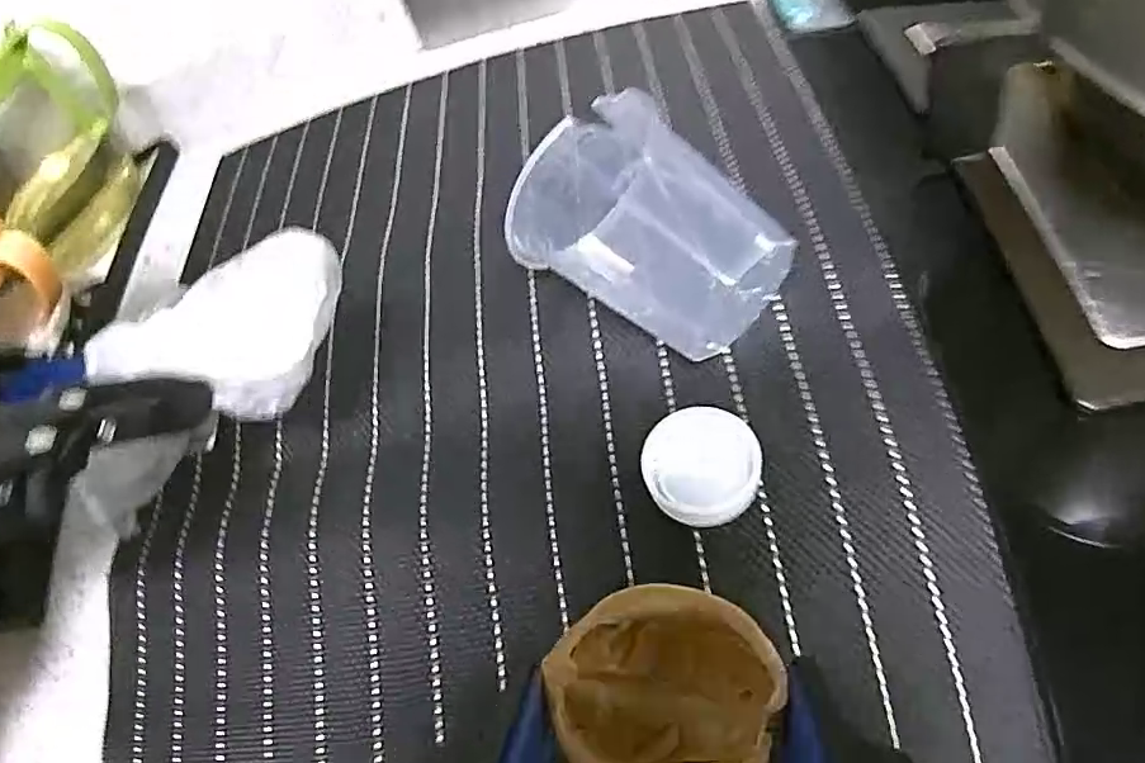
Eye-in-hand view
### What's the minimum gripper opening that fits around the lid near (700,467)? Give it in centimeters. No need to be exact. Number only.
3

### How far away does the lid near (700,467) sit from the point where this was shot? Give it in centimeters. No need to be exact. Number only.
22

